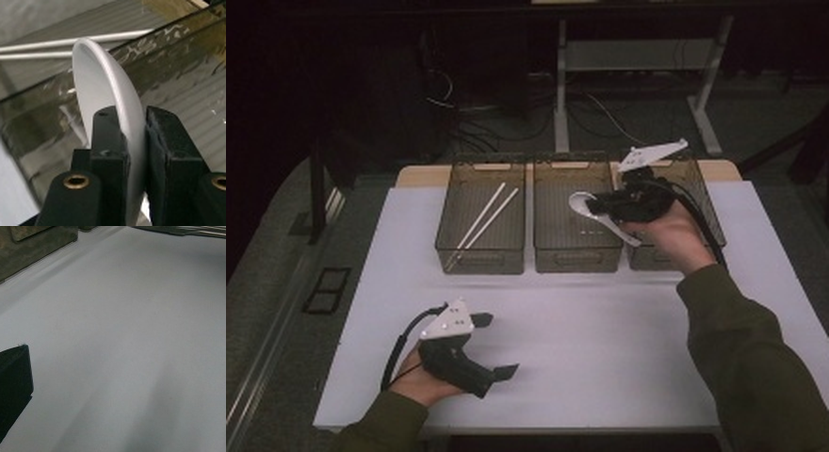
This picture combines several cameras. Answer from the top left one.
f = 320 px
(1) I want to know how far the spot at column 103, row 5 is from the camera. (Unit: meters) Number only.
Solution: 0.407
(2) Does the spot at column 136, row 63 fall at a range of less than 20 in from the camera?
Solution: Yes.
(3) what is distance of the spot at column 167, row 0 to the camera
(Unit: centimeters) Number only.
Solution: 39.2
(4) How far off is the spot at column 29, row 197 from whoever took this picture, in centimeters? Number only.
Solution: 24.9
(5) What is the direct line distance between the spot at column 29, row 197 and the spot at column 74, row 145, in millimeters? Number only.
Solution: 57
